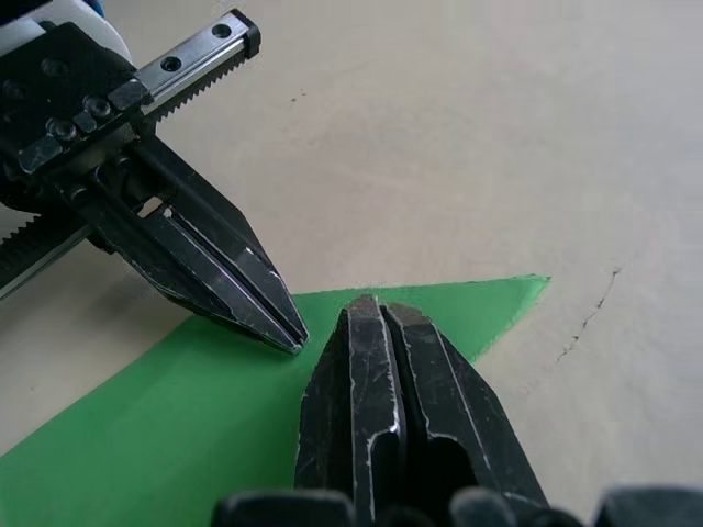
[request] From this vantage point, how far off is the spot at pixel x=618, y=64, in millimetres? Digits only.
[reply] 157
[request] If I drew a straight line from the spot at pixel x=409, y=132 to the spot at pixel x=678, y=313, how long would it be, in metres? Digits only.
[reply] 0.104
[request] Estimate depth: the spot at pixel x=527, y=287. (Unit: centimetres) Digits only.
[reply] 11.4
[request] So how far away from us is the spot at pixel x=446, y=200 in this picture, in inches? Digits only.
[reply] 5.5
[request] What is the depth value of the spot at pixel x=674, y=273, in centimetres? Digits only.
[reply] 10.7
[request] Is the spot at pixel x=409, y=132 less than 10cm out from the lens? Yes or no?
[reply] No
